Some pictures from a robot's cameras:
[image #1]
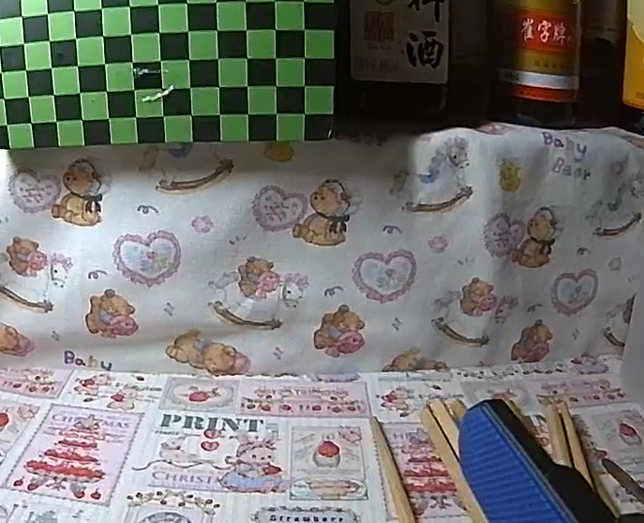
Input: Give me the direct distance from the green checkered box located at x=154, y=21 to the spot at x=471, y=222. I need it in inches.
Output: My estimate is 7.9 in.
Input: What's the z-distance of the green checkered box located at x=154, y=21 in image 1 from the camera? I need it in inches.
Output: 9.3 in, roughly.
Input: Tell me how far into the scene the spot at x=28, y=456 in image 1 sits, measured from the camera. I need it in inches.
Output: Somewhere near 9.7 in.
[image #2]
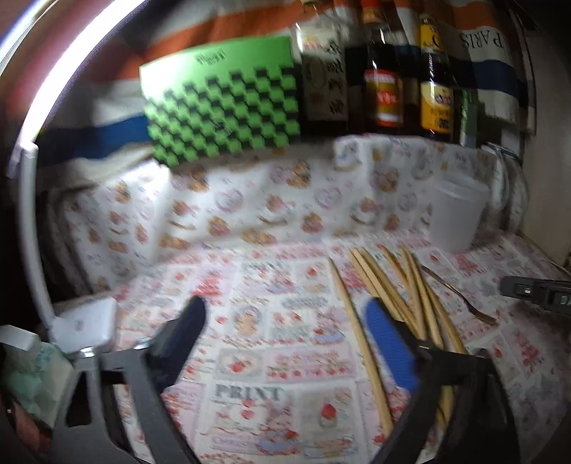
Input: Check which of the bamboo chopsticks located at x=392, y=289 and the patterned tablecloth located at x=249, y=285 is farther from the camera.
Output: It's the patterned tablecloth.
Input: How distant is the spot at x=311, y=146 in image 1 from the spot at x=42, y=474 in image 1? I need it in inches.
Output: Around 8.4 in, point to point.
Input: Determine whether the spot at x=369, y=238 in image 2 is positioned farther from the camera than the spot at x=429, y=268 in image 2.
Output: Yep.
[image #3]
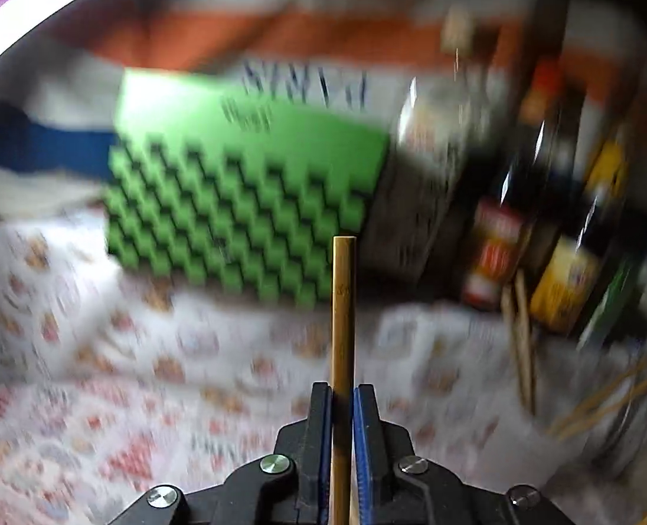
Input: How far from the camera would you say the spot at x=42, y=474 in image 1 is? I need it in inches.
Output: That's 9.4 in.
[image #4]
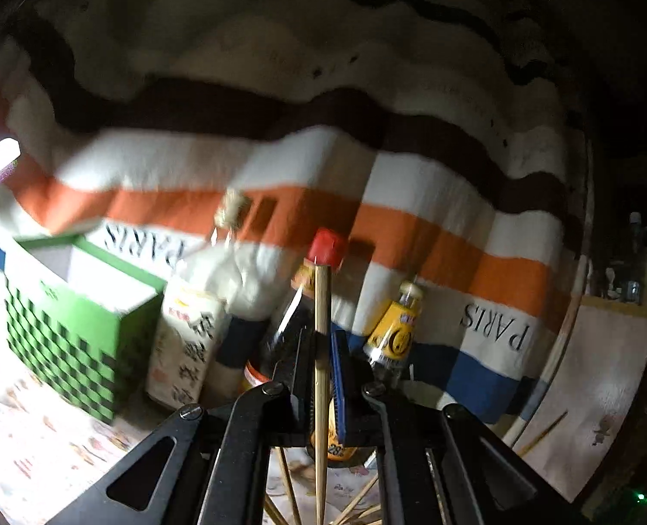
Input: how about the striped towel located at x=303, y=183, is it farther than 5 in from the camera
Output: Yep.
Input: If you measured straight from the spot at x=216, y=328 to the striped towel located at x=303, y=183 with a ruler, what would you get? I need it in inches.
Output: Around 6.4 in.
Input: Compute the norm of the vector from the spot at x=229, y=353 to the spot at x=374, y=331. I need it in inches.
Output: They're about 6.3 in apart.
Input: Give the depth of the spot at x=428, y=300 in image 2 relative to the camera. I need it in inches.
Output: I'd say 7.2 in.
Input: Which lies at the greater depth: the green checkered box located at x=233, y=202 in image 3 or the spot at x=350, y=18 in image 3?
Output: That's the spot at x=350, y=18 in image 3.
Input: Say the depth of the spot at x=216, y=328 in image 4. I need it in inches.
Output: Roughly 8.9 in from the viewpoint.
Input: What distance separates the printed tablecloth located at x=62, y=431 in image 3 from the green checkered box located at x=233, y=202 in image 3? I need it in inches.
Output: The distance is about 9.6 in.
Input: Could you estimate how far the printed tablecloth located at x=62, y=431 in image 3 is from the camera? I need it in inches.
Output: That's 8.9 in.
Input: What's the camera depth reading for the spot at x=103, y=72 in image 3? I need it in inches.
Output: Depth: 9.2 in.
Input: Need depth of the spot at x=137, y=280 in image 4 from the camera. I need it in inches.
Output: Maybe 10.5 in.
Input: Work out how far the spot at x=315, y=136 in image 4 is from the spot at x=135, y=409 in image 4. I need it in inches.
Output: Somewhere around 13.9 in.
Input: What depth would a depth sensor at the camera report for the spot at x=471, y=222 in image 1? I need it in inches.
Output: It's 12.7 in away.
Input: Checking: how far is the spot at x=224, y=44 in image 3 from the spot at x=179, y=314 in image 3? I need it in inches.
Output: Estimated: 9.0 in.
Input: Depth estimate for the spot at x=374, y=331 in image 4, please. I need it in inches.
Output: I'd estimate 11.1 in.
